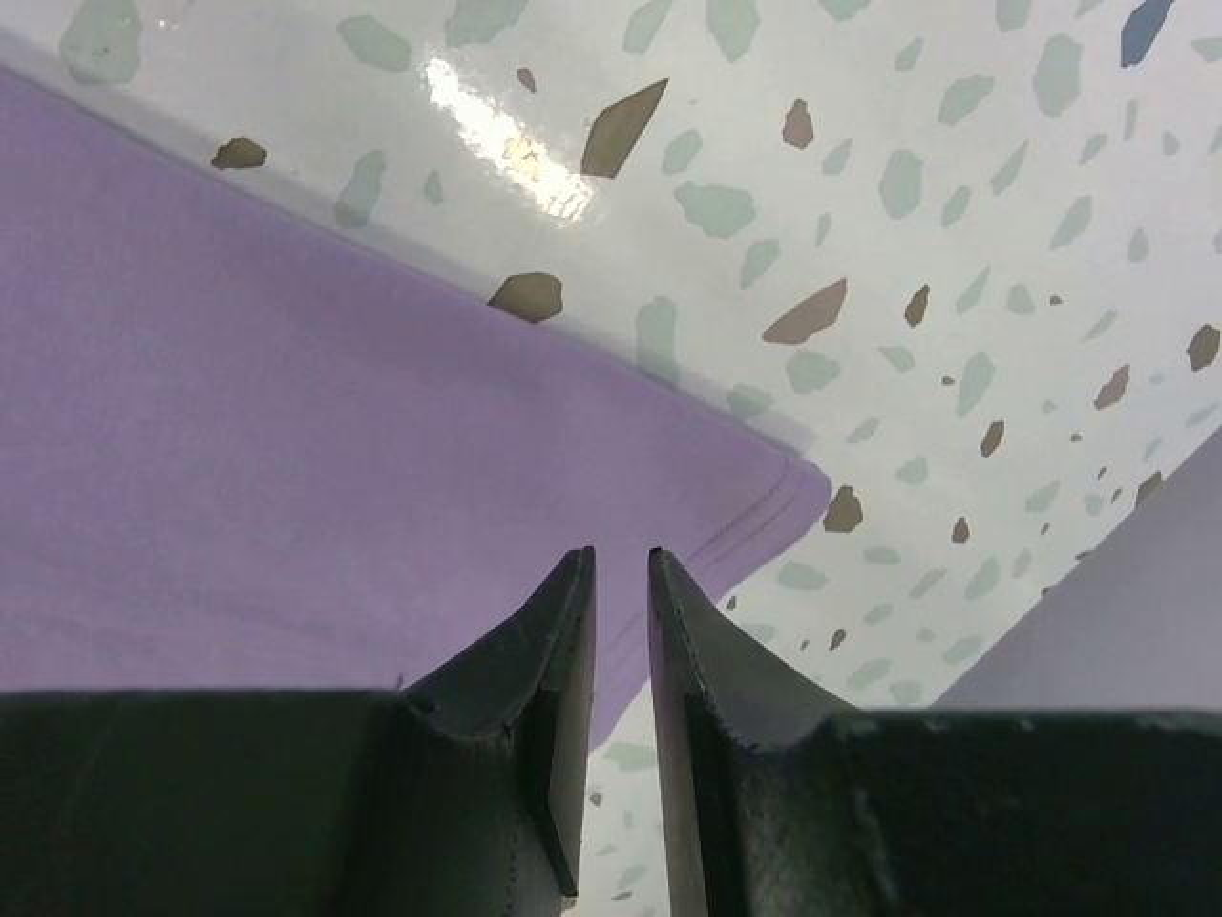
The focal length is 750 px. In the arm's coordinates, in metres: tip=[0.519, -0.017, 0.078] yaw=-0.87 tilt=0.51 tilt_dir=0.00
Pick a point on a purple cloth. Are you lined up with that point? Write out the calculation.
Purple cloth: pixel (294, 467)
Where the gripper would land: (541, 429)
Error right in the image ≈ -0.062 m
Error up in the image ≈ -0.001 m
Image right, in the arm's axes = (cos(yaw), sin(yaw)) = (cos(-0.87), sin(-0.87)) = (0.645, -0.764)
Image up, in the arm's axes = (-sin(yaw), cos(yaw)) = (0.764, 0.645)
Move = error right × image right + error up × image up = -0.062 × (0.645, -0.764) + (-0.001) × (0.764, 0.645) = (-0.041, 0.047) m
Goal = tip + move = (0.519, -0.017) + (-0.041, 0.047) = (0.478, 0.030) m
Length of the move = √((-0.041)² + 0.047²) = 0.062 m
Lined up (within 0.02 m)? 0.062 ≥ 0.02, so no
